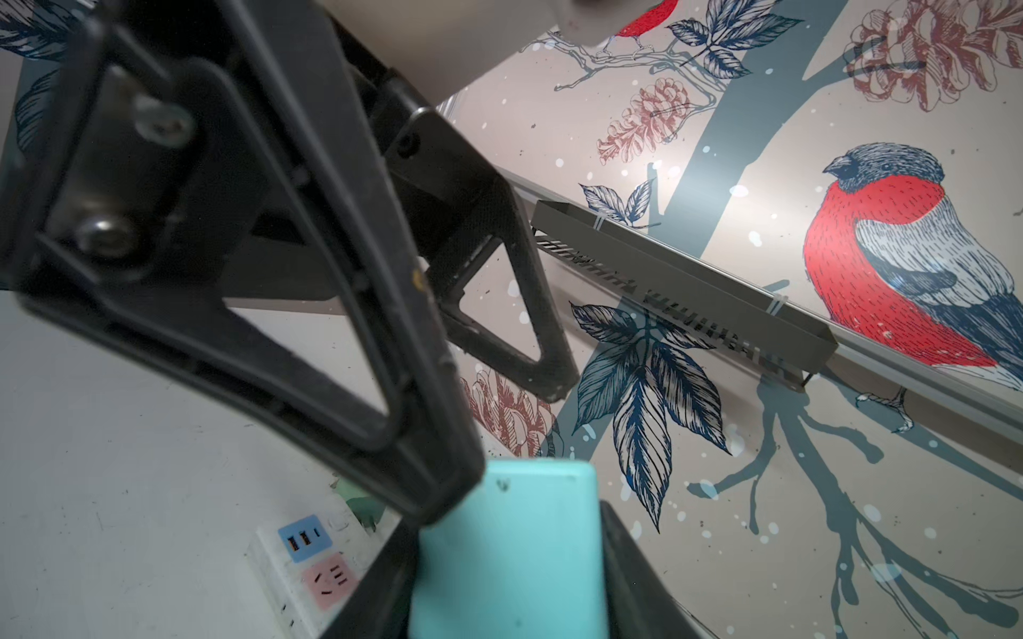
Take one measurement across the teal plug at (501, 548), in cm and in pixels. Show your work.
True size ≈ 3.9 cm
Opposite edges: (420, 548), (602, 548)
Apparent size = 602 - 420 = 182 px
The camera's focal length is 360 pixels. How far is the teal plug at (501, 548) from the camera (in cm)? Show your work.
Depth = focal length · true size / apparent size = 360 · 3.9 / 182 = 7.7 cm
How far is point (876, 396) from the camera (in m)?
0.470
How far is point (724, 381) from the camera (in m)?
0.555
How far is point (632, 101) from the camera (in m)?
0.651
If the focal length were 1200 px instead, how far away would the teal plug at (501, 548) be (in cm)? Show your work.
Depth = focal length · true size / apparent size = 1200 · 3.9 / 182 = 25.7 cm
